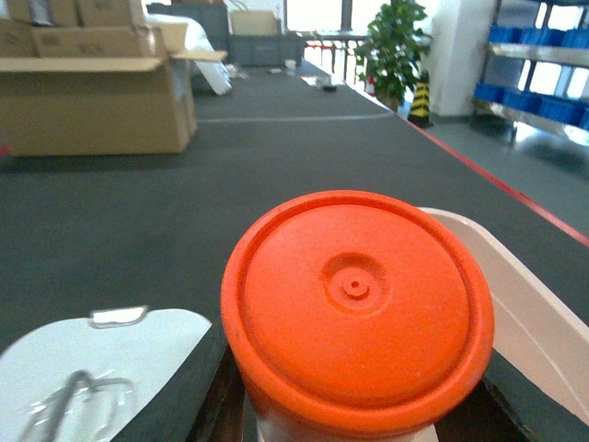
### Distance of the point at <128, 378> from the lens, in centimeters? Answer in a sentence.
The camera sees the point at <128, 378> at a depth of 38.9 cm.

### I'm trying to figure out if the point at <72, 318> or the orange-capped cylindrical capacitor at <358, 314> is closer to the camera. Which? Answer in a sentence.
In the comparison between the point at <72, 318> and the orange-capped cylindrical capacitor at <358, 314>, the closer to the camera is the orange-capped cylindrical capacitor at <358, 314>.

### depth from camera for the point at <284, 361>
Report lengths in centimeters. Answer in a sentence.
The point at <284, 361> is at a depth of 6.0 cm.

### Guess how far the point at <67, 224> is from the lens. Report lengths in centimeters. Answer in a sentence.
In this image, the depth of the point at <67, 224> is roughly 69.5 cm.

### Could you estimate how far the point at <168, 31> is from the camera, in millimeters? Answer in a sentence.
Looking through the camera, the point at <168, 31> is about 1138 mm away.

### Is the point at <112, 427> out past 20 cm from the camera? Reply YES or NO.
YES

